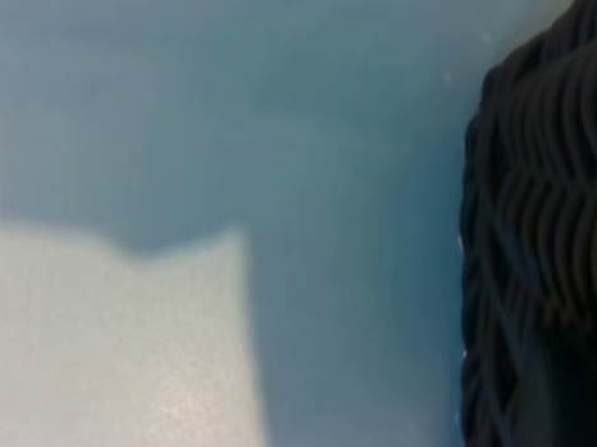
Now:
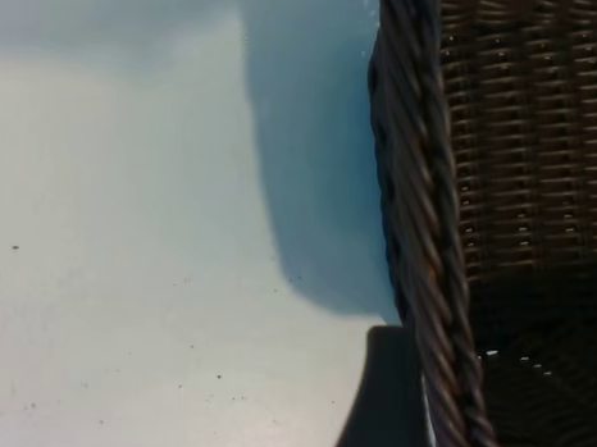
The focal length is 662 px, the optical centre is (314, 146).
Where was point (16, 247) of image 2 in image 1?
out of view
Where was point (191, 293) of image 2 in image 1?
out of view
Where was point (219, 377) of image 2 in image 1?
out of view
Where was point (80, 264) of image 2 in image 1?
out of view
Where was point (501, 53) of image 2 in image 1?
out of view
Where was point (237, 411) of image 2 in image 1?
out of view
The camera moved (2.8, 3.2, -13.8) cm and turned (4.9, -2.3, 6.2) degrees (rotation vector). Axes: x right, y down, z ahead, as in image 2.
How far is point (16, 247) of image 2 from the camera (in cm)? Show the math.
Same point in image 1: out of view, so can't triangulate
Depth ≈ 23.5 cm
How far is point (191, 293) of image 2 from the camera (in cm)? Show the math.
Same point in image 1: out of view, so can't triangulate
Depth ≈ 25.2 cm
